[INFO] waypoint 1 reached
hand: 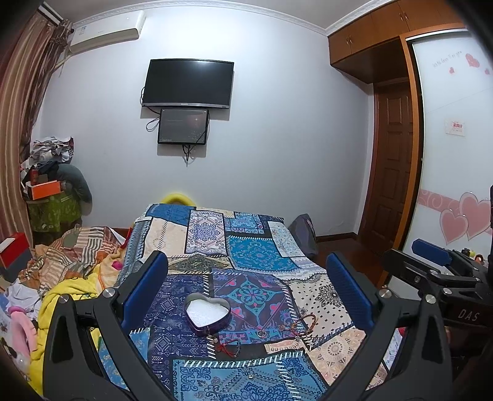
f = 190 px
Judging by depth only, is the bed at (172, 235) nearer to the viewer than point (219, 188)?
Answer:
yes
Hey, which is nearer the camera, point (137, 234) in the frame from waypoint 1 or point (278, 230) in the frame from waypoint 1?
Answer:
Comparing point (137, 234) in the frame from waypoint 1 with point (278, 230) in the frame from waypoint 1, the nearer to the camera is point (137, 234) in the frame from waypoint 1.
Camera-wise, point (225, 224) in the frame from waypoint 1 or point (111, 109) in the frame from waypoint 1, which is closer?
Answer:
Between point (225, 224) in the frame from waypoint 1 and point (111, 109) in the frame from waypoint 1, the lens is nearest to point (225, 224) in the frame from waypoint 1.
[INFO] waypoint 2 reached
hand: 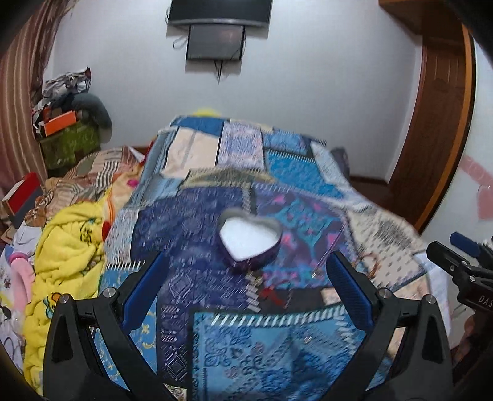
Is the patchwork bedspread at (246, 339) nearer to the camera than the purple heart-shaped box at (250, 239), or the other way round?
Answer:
Between the purple heart-shaped box at (250, 239) and the patchwork bedspread at (246, 339), the lens is nearest to the patchwork bedspread.
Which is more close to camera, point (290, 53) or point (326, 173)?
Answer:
Of point (290, 53) and point (326, 173), the camera is closer to point (326, 173).
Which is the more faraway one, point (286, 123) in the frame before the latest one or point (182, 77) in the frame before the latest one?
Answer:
Seen from the camera, of point (286, 123) in the frame before the latest one and point (182, 77) in the frame before the latest one the further one is point (286, 123) in the frame before the latest one.
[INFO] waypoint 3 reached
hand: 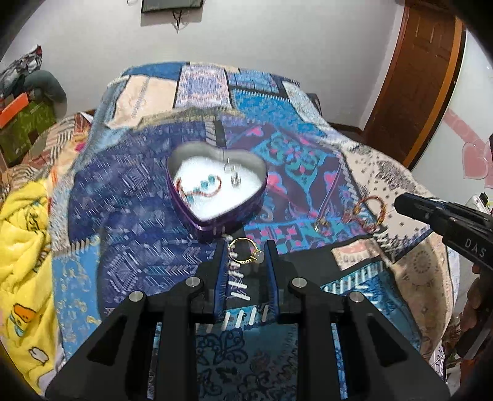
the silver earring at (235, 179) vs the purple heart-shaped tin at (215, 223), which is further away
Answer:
Between the silver earring at (235, 179) and the purple heart-shaped tin at (215, 223), the greater distance from the camera belongs to the silver earring.
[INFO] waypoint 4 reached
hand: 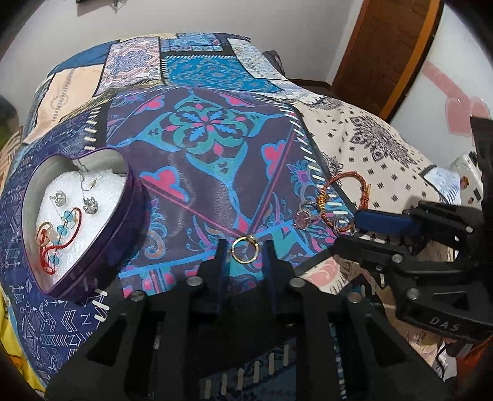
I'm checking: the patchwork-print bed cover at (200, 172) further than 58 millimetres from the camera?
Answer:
yes
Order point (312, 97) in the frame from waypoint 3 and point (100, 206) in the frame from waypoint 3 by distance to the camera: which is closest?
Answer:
Checking point (312, 97) in the frame from waypoint 3 against point (100, 206) in the frame from waypoint 3, the one with less depth is point (100, 206) in the frame from waypoint 3.
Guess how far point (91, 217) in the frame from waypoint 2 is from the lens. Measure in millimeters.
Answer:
Point (91, 217) in the frame from waypoint 2 appears at a camera distance of 346 millimetres.
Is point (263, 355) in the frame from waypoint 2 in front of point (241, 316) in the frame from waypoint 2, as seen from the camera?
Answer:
yes
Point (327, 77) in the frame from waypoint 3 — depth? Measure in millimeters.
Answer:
By my estimate, point (327, 77) in the frame from waypoint 3 is 1346 millimetres from the camera.
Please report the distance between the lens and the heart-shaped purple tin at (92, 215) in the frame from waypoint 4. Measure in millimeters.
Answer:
The heart-shaped purple tin at (92, 215) in the frame from waypoint 4 is at a depth of 81 millimetres.
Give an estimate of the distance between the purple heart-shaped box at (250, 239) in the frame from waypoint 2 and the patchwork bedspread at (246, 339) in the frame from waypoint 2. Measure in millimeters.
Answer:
Taking depth into account, the purple heart-shaped box at (250, 239) in the frame from waypoint 2 and the patchwork bedspread at (246, 339) in the frame from waypoint 2 are 141 millimetres apart.
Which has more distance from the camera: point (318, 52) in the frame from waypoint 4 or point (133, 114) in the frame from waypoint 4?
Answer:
Of point (133, 114) in the frame from waypoint 4 and point (318, 52) in the frame from waypoint 4, the one farther from the camera is point (318, 52) in the frame from waypoint 4.
